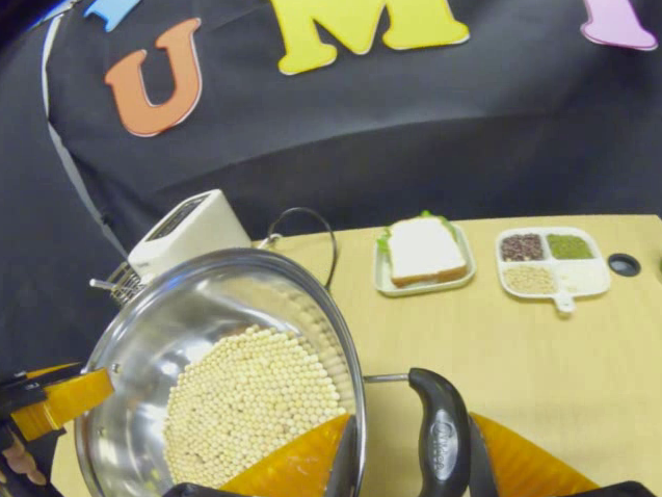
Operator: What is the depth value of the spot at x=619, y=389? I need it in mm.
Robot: 225mm
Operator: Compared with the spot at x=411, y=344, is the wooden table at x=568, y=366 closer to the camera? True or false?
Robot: true
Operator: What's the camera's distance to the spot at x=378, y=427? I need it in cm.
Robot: 30.5cm
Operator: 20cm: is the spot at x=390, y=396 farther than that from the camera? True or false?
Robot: true
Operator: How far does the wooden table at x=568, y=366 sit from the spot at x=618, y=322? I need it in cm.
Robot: 10.7cm
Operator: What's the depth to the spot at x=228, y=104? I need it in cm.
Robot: 64.9cm
